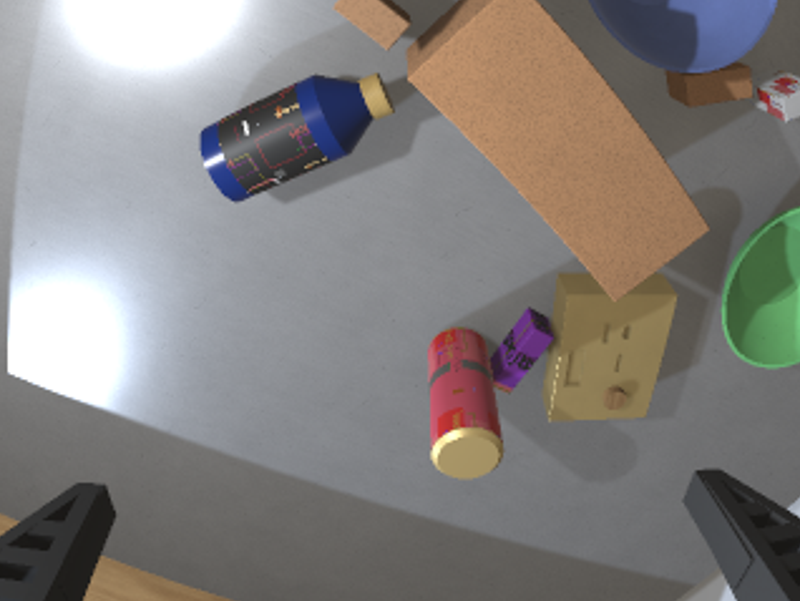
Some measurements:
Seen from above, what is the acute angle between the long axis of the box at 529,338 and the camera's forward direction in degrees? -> 26°
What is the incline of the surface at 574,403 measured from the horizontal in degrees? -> 0°
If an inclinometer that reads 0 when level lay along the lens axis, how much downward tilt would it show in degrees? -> 59°
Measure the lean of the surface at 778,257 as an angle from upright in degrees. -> 90°
